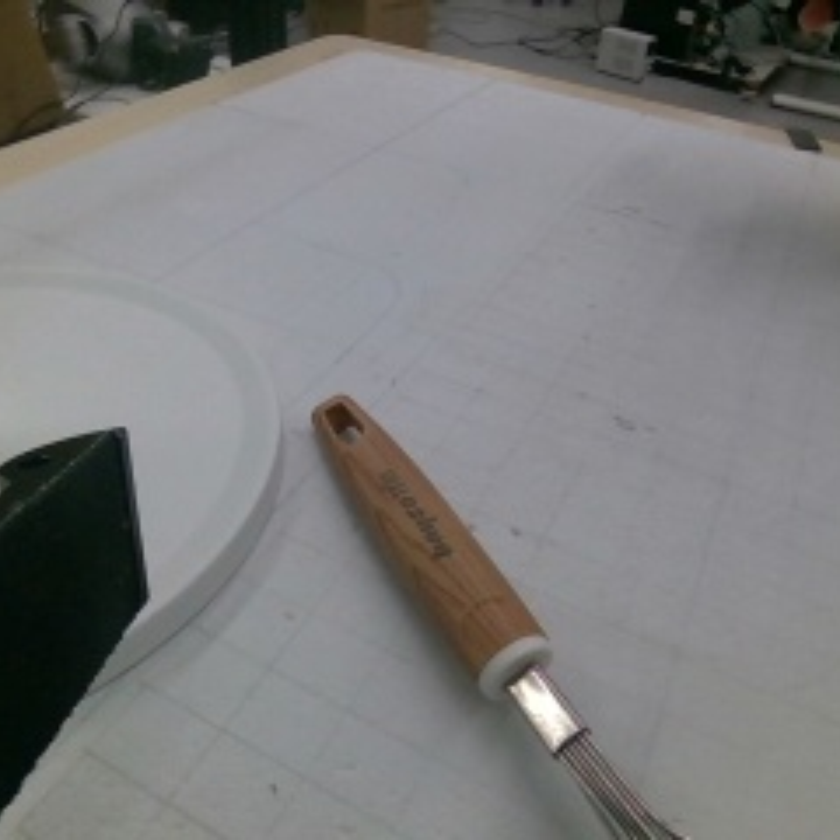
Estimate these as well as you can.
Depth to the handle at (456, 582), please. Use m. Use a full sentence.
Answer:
The handle at (456, 582) is at a depth of 0.196 m.
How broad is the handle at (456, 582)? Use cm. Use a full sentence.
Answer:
In reality, the handle at (456, 582) is 2.1 cm wide.
